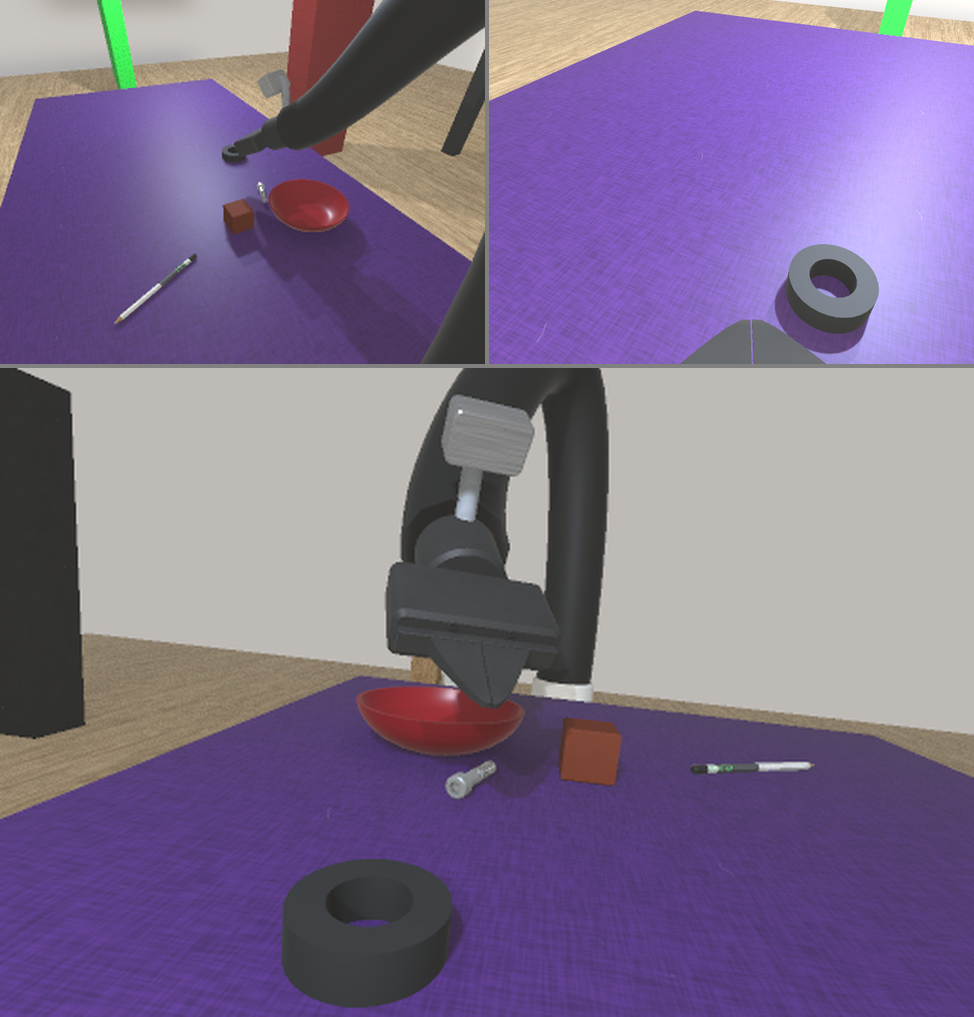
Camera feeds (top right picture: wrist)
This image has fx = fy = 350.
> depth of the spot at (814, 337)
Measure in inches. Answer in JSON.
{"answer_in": 8.9}
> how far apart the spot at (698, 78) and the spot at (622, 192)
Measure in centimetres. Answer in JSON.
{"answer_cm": 28.9}
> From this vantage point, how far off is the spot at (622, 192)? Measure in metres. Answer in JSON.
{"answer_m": 0.338}
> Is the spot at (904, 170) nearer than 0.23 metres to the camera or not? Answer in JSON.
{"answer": false}
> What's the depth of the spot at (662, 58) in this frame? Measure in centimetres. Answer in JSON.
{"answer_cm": 63.0}
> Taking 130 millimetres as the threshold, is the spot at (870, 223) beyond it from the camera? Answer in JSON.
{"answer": true}
